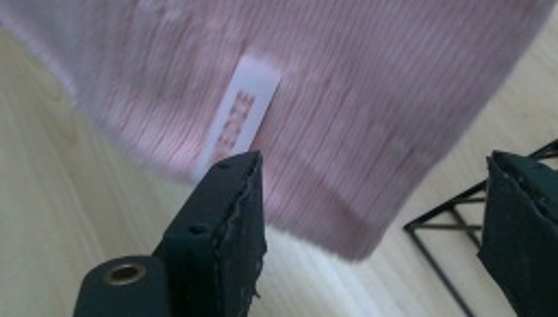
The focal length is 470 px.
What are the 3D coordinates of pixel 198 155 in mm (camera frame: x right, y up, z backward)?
(-25, 1, -155)

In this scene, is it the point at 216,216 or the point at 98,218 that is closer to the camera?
the point at 216,216

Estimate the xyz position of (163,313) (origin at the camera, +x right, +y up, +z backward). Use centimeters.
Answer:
(-1.4, -1.9, -6.1)

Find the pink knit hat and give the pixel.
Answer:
(311, 35)

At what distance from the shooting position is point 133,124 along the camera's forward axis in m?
0.161

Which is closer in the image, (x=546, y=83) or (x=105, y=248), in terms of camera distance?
(x=105, y=248)

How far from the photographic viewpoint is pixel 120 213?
1.014 feet

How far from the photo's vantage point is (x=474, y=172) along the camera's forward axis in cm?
30.5

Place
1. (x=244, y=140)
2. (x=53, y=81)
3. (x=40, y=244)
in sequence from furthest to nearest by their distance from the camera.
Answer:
(x=53, y=81) → (x=40, y=244) → (x=244, y=140)

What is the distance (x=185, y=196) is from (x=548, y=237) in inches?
10.27

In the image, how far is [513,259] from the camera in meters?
0.085

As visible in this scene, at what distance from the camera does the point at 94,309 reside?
62 millimetres

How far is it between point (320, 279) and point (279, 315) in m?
0.031

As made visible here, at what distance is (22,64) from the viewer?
15.13 inches

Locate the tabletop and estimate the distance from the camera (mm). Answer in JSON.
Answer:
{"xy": [7, 189], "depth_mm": 325}

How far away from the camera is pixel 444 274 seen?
10.60 inches

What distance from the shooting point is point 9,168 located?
0.334m

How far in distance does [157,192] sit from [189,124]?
17.0 centimetres

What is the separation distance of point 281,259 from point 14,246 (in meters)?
0.161
